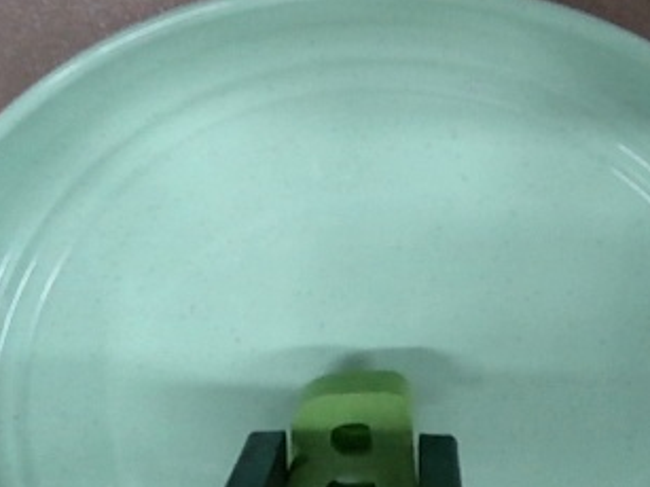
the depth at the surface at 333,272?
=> 6.6 inches
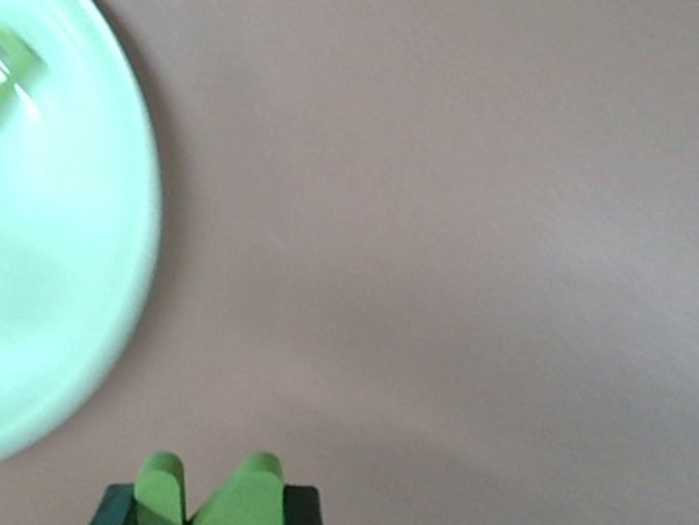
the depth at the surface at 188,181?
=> 10.3 inches
